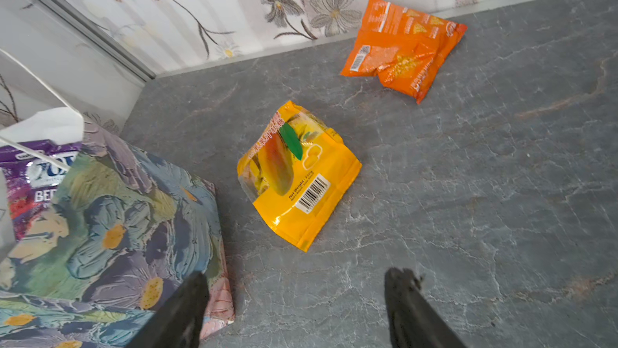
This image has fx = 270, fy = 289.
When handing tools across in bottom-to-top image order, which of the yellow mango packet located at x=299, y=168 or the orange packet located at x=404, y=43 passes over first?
the yellow mango packet

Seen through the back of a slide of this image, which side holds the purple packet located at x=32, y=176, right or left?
right

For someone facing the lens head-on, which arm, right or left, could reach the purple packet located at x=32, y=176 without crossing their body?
right

